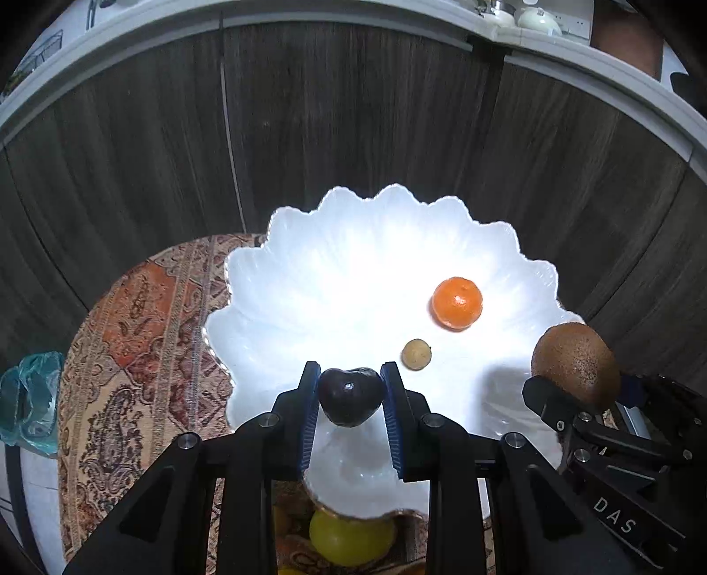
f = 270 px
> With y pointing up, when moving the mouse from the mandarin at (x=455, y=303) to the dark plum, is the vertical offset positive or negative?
negative
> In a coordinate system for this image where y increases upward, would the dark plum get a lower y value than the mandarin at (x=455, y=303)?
yes
